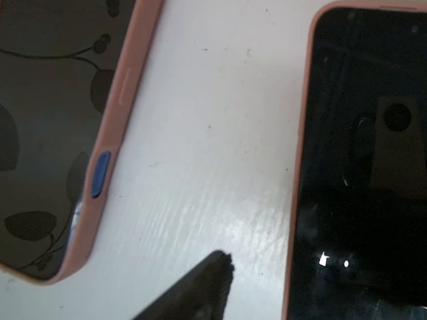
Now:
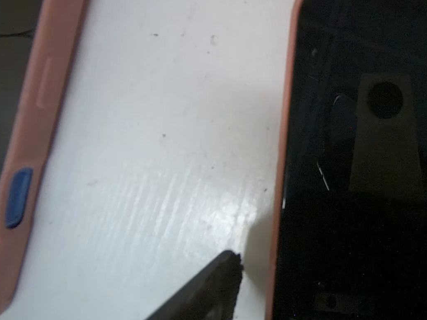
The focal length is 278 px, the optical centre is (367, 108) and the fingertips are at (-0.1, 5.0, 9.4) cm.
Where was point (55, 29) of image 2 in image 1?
[135, 46]
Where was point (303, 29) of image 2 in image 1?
[317, 45]
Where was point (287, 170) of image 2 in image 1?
[305, 160]
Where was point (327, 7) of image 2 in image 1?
[336, 27]
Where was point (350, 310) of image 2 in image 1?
[368, 282]
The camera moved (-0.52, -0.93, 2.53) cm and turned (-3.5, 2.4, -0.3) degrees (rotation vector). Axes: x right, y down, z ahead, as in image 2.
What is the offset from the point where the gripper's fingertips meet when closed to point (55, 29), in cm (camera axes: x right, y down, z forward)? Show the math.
Same point in image 1: (135, 46)
Lens distortion: small
Without the rotation = (135, 46) rotated by (3.5, -2.4, 0.3) degrees = (111, 24)
Parallax in x = 111 − 55 = 56 px
Pixels from centre = 111 − 367 = -256 px
Depth = (focal length × move right − pixels from centre × move ahead) ÷ parallax = (278 × (-0.52) − (-256) × 2.53) ÷ 56 = (-144.56 − (-647.68)) ÷ 56 = 503.12 ÷ 56 = 9.0 cm
Right of the camera ≈ -10.1 cm
Down from the camera ≈ -2.4 cm
Offset = (right, down, depth) − fingertips = (-10.1, -2.4, 9.0) − (-0.1, 5.0, 9.4) = (-10.0, -7.4, -0.4) cm
Would closing now pinch that exact spot? no
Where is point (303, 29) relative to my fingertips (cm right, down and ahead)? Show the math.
Same point in image 1: (317, 45)
Lens distortion: small
Without the rotation = (317, 45) rotated by (3.5, -2.4, 0.3) degrees = (304, 26)
Parallax in y = 26 − 29 = -3 px, too small to triangulate
Depth ≈ 8.8 cm
Right of the camera = (x − centre x) × depth ÷ focal length = (303 − 367) × 8.8 ÷ 278 = -2.0 cm
Down from the camera = (y − centre y) × depth ÷ focal length = (29 − 108) × 8.8 ÷ 278 = -2.5 cm
Offset = (right, down, depth) − fingertips = (-2.0, -2.5, 8.8) − (-0.1, 5.0, 9.4) = (-1.9, -7.5, -0.6) cm
Would closing now pinch that exact spot? no
